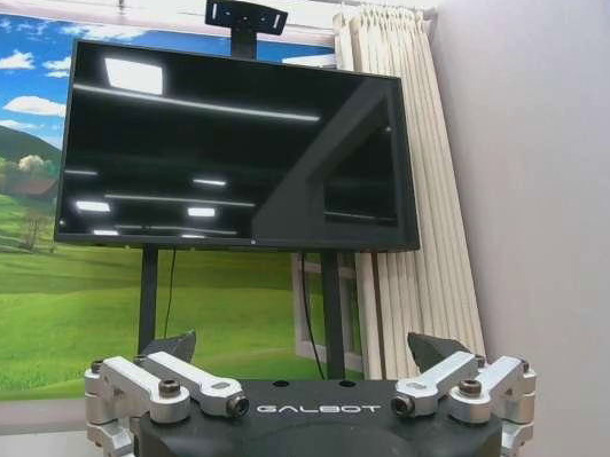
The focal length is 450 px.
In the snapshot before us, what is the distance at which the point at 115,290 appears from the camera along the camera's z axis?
4.150 ft

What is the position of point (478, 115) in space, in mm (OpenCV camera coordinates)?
(547, -359, 1446)

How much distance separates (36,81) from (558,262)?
1.610 meters

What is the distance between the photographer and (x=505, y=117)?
4.375 ft

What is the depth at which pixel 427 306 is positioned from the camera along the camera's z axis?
1330 millimetres

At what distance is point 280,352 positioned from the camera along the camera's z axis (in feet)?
4.348

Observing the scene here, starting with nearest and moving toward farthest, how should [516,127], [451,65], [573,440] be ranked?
[573,440] → [516,127] → [451,65]

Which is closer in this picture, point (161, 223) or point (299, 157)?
point (161, 223)

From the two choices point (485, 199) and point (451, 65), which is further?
point (451, 65)

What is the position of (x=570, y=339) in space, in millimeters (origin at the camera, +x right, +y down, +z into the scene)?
(638, 268, 1097)

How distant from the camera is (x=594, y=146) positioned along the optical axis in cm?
105.4

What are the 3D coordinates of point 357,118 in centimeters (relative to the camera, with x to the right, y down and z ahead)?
(15.3, -32.5, 134.0)

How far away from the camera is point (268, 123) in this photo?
1.255 meters

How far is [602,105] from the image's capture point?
3.410 ft

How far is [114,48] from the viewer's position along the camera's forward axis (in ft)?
3.858

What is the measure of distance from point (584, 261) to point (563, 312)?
13.8cm

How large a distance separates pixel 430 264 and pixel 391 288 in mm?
150

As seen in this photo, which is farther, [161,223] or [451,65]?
[451,65]

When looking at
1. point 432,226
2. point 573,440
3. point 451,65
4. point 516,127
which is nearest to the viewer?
point 573,440

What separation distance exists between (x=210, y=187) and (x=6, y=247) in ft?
2.075

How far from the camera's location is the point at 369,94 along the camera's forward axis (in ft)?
4.511

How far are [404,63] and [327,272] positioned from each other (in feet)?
2.648

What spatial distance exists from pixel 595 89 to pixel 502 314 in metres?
0.628
